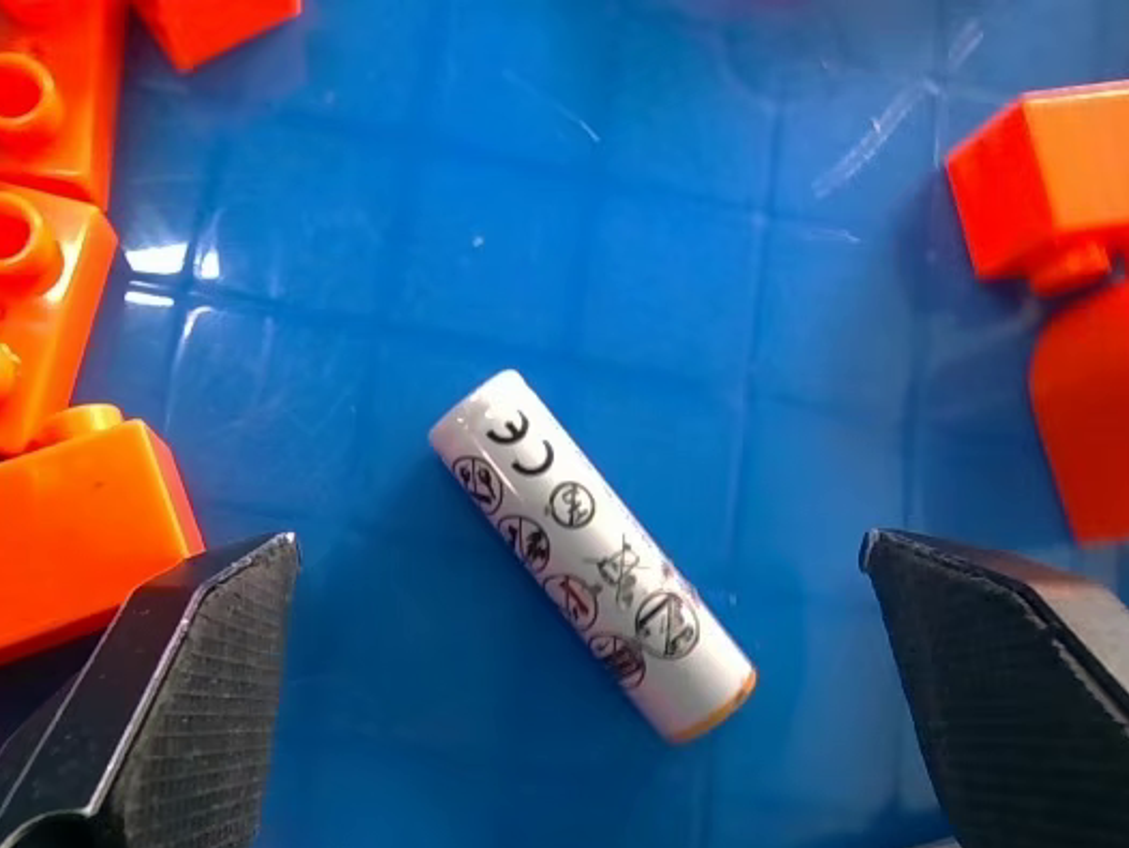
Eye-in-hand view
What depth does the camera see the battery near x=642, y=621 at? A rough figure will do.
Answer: 0.11 metres
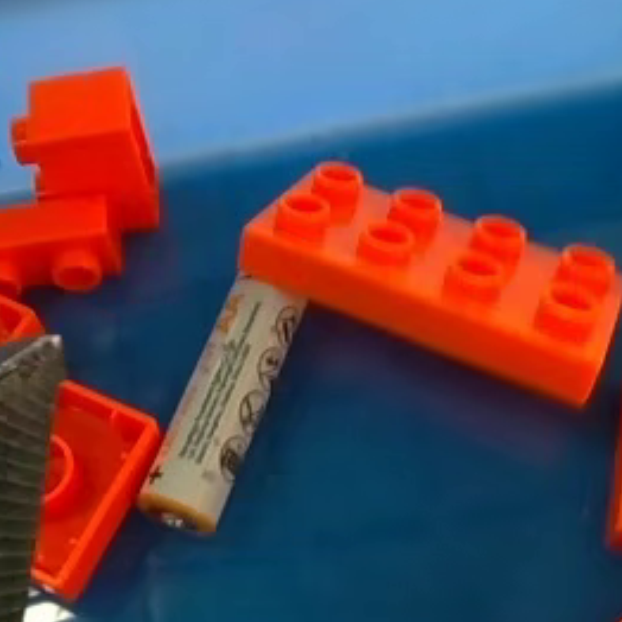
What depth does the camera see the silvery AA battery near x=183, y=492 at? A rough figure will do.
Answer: 0.15 metres
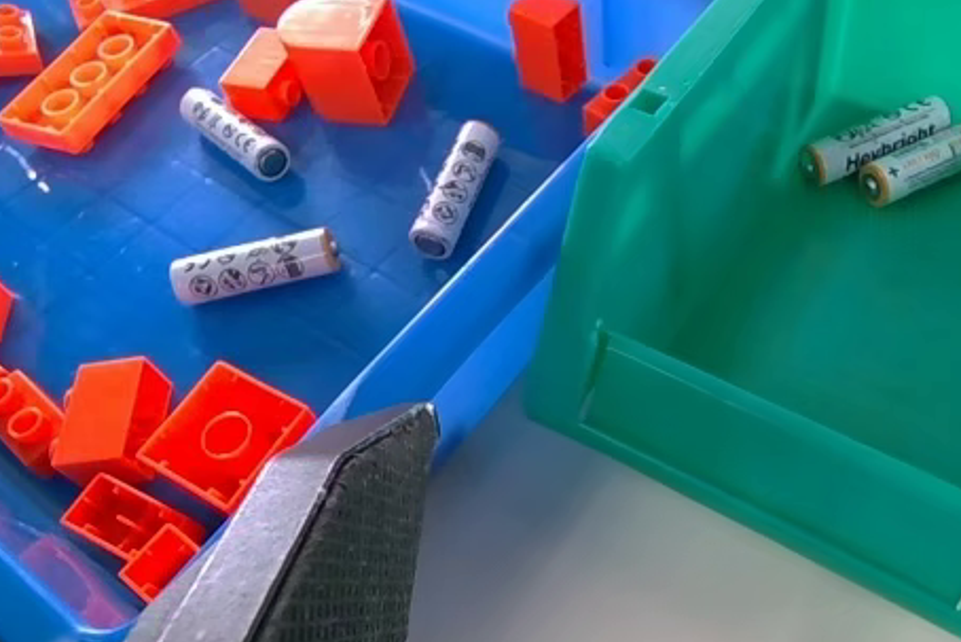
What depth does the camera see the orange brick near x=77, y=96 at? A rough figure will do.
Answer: 0.29 metres
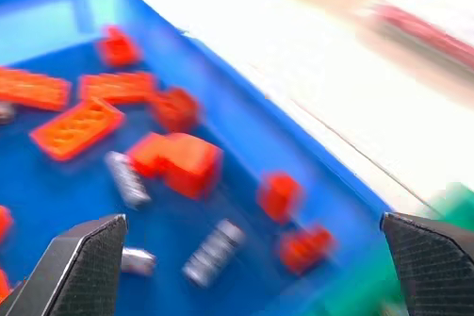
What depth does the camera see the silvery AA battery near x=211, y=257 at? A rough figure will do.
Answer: 0.23 metres
